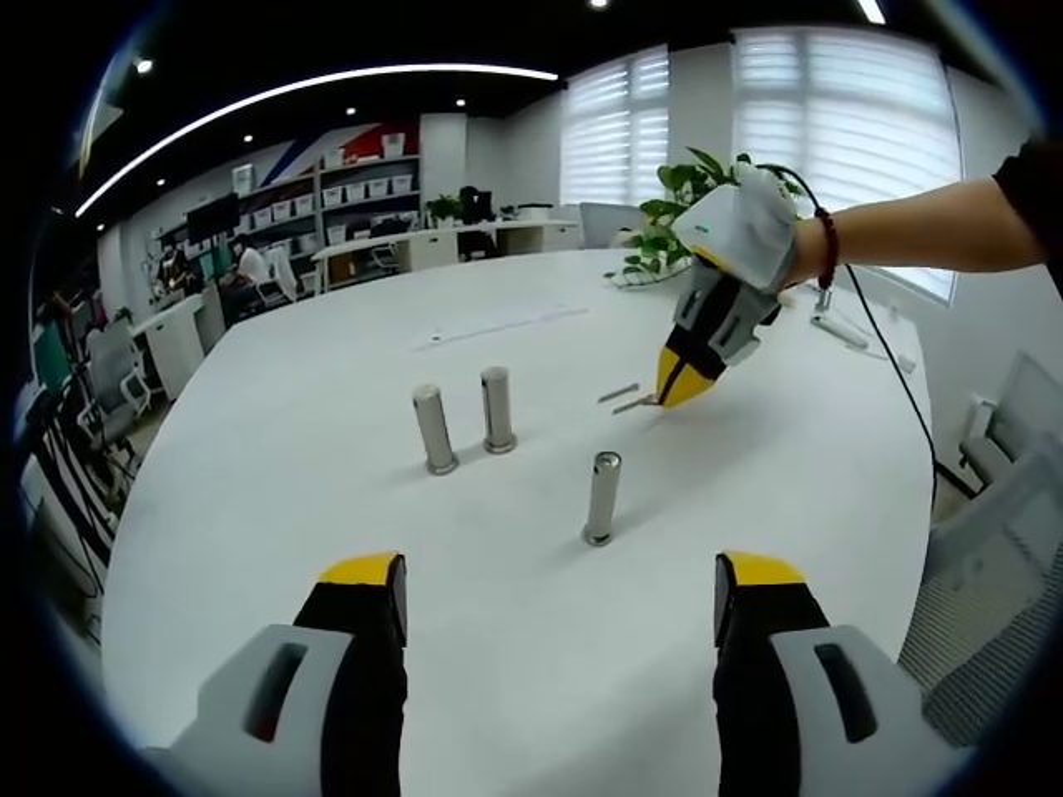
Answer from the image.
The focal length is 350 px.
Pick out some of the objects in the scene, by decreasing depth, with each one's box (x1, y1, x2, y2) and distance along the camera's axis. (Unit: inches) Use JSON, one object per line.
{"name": "white storage bin", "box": [382, 133, 405, 159], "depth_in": 140.3}
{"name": "white storage bin", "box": [296, 194, 314, 216], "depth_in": 128.2}
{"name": "green potted plant", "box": [425, 194, 462, 227], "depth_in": 113.0}
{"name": "white window blind", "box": [561, 46, 669, 204], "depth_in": 108.7}
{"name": "white desk", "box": [312, 219, 580, 296], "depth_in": 97.1}
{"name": "green potted plant", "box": [605, 148, 802, 287], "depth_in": 29.7}
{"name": "silver metal cylinder", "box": [482, 367, 517, 455], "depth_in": 10.4}
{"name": "silver metal cylinder", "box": [412, 384, 458, 475], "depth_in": 8.6}
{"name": "silver metal cylinder", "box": [581, 452, 621, 546], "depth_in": 6.6}

